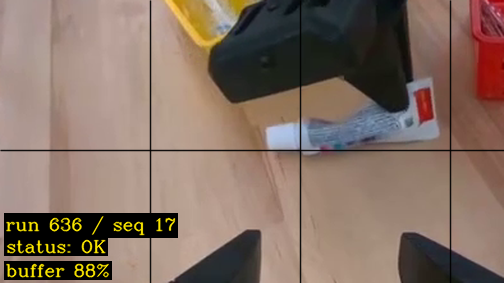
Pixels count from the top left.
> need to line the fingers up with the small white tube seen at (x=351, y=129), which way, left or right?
right
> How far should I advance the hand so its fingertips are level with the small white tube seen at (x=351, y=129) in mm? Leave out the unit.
132
